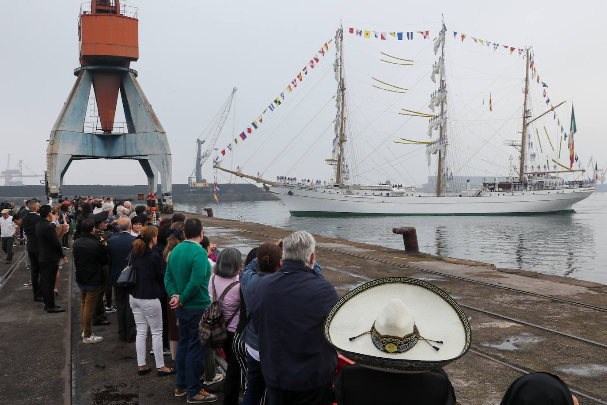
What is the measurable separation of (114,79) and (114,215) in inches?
1006

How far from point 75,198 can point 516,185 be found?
61453mm

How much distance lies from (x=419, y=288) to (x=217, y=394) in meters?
3.11

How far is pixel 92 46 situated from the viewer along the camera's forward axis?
97.6ft

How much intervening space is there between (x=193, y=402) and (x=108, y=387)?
42.8 inches

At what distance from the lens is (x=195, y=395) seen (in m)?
4.26

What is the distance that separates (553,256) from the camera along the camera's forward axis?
22969mm

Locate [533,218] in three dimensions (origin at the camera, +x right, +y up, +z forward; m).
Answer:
(30.69, -2.16, 57.12)

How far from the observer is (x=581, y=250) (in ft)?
84.0

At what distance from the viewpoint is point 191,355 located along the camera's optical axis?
4.21m

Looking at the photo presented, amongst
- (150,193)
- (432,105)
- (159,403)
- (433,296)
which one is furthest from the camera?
(432,105)

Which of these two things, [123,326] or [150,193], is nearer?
[123,326]

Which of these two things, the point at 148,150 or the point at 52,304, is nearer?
the point at 52,304

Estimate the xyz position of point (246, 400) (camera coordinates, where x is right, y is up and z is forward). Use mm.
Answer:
(-449, -1555, 3352)

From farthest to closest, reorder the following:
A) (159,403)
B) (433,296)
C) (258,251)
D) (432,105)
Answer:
(432,105), (159,403), (258,251), (433,296)

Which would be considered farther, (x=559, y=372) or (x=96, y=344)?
(x=96, y=344)

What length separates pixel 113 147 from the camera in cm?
3266

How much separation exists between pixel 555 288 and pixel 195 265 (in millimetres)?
8798

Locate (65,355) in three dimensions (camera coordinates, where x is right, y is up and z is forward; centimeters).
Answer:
(-308, -197, 552)

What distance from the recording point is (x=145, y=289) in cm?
488

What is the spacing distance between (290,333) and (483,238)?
110 feet

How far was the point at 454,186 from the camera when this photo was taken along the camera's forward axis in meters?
67.8

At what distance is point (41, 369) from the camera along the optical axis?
200 inches
